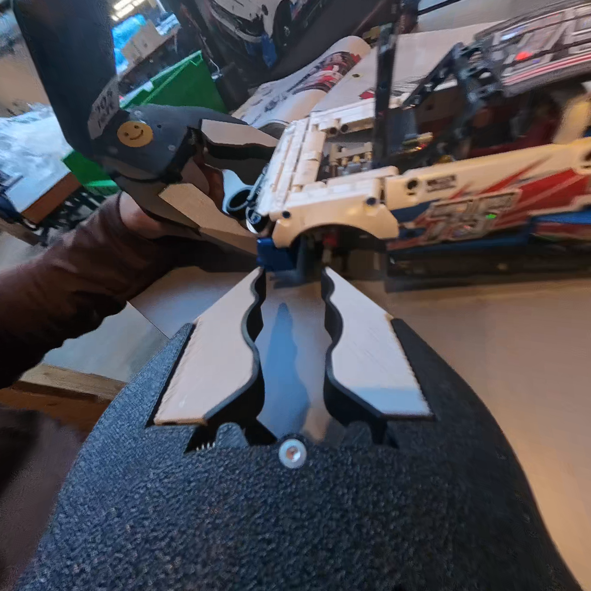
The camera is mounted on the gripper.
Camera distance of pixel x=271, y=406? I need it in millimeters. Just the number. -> 157
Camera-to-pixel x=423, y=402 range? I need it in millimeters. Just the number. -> 66
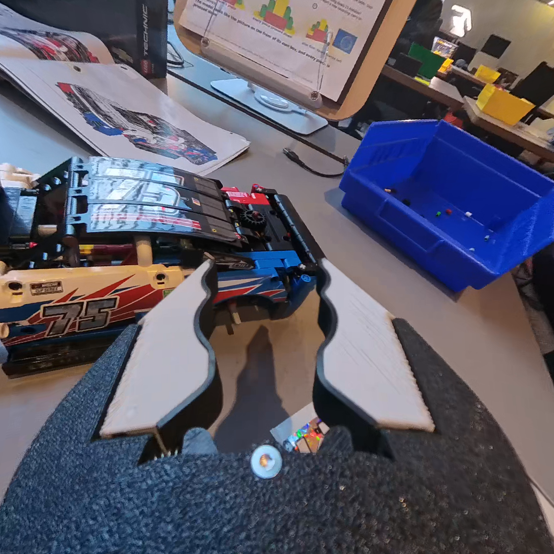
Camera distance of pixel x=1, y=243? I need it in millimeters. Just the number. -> 131
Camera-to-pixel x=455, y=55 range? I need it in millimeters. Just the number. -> 3927
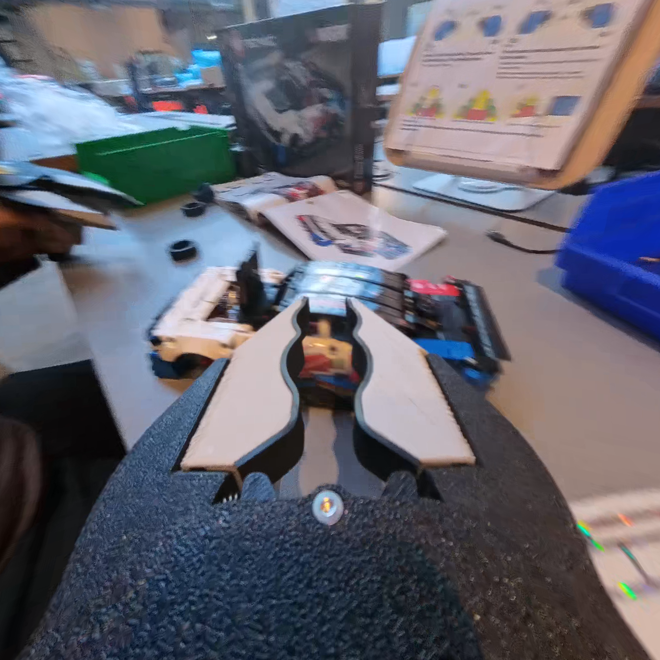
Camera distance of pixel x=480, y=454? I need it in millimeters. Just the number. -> 65
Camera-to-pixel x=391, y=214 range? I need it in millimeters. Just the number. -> 487
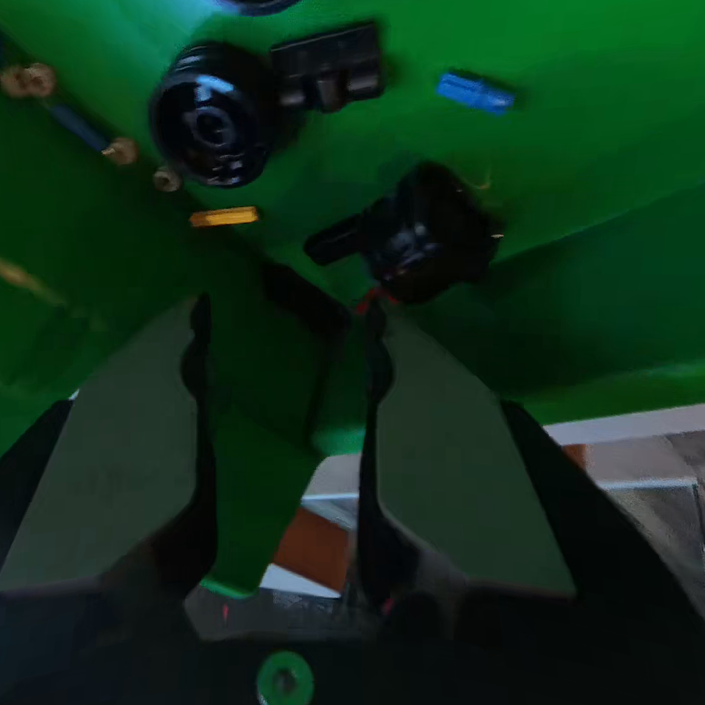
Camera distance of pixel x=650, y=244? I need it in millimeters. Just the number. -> 128
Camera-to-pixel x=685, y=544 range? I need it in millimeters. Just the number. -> 1871
